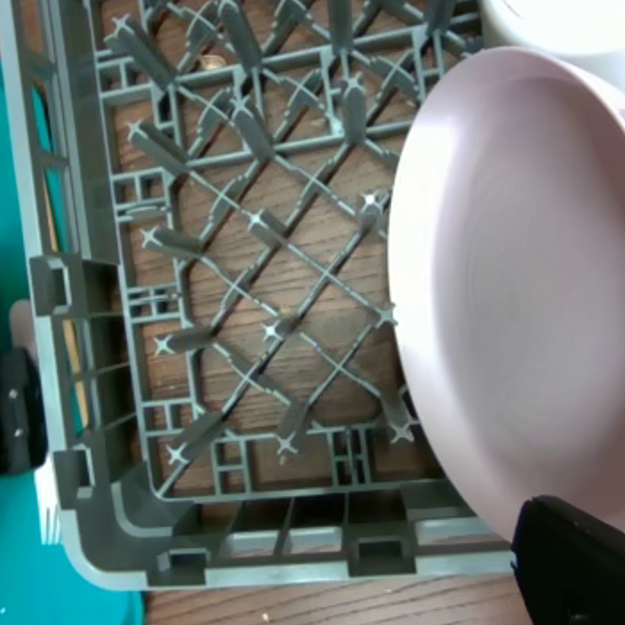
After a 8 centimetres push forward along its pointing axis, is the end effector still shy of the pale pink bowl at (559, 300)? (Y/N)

Y.

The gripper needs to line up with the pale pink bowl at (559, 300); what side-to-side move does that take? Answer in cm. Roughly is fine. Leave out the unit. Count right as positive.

12

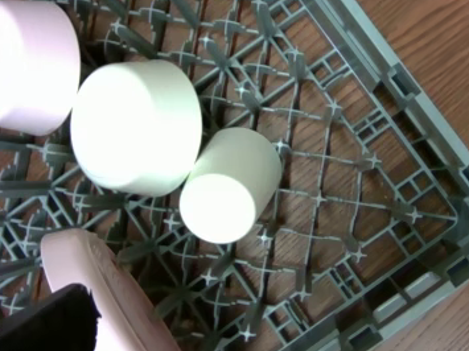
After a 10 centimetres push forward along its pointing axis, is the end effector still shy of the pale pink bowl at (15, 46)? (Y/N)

Y.

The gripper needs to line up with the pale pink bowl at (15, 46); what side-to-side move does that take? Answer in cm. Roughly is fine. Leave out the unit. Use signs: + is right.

-22

